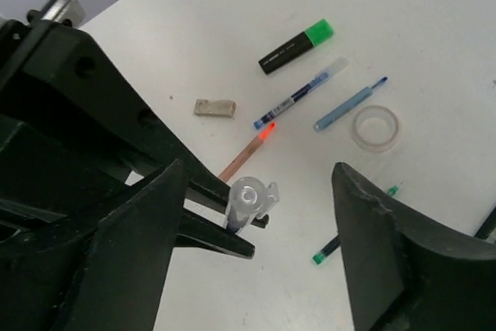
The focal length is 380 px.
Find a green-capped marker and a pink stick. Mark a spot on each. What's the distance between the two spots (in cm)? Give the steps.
Green-capped marker: at (296, 46), depth ≈ 49.6 cm
Pink stick: at (248, 154), depth ≈ 45.9 cm
Offset across the image ≈ 15.2 cm
Depth offset = 49.6 - 45.9 = 3.7 cm
Distance = √(offset across the image² + depth offset²) = √(15.2² + 3.7²) = 15.6 cm
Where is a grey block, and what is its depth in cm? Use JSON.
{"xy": [214, 108], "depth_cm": 49.7}
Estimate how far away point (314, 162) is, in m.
0.439
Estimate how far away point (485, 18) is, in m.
0.456
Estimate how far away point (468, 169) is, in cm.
39.1
